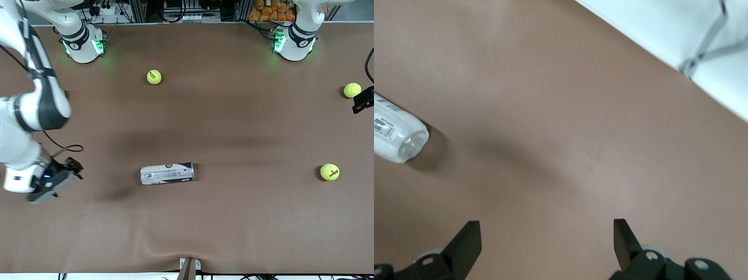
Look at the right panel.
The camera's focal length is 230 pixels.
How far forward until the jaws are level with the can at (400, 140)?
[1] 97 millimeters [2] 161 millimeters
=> 2
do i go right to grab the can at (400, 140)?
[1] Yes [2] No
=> 2
